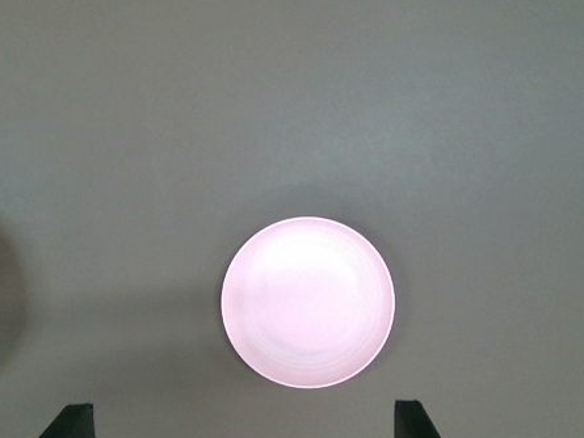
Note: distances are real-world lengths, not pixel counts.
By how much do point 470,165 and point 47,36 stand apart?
0.520 metres

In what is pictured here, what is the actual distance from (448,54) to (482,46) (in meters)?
0.040

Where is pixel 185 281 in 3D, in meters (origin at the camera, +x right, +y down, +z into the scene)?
(-0.127, 0.075, 0.602)

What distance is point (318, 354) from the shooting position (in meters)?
0.596

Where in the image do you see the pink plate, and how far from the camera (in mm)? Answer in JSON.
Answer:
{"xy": [310, 303], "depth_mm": 596}

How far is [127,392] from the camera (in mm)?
606

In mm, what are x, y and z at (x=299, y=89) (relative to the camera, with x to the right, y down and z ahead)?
(9, -150, 593)

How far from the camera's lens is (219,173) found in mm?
597

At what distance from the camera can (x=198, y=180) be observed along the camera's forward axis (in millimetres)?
597

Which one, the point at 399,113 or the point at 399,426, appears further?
the point at 399,113

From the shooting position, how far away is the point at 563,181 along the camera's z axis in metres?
0.594

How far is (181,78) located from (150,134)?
0.248ft

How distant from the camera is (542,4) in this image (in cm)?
58.8

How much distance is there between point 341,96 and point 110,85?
27.2 cm

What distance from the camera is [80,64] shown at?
23.39 inches

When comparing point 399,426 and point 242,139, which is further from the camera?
point 242,139

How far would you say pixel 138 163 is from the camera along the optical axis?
597 mm
